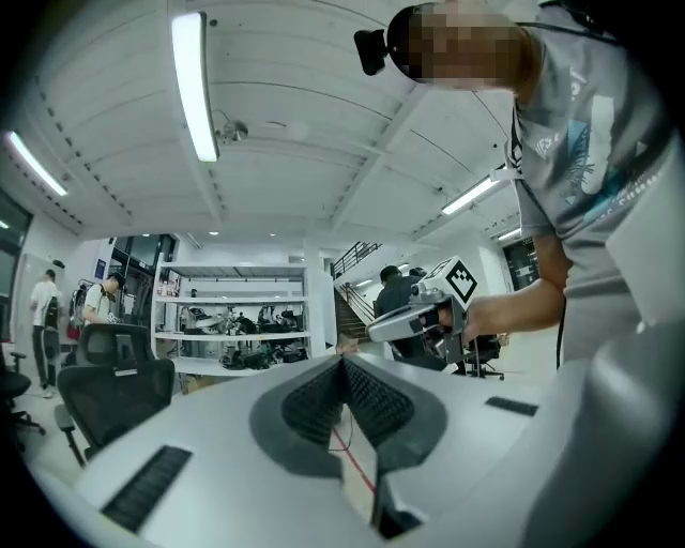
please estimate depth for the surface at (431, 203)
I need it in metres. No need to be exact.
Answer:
2.47 metres
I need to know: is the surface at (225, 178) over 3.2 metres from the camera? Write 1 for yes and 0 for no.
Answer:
0
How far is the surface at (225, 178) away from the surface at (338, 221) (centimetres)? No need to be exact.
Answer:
178 centimetres
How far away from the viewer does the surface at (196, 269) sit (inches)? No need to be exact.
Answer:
66 inches
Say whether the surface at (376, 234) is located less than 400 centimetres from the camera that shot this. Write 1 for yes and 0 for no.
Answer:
1
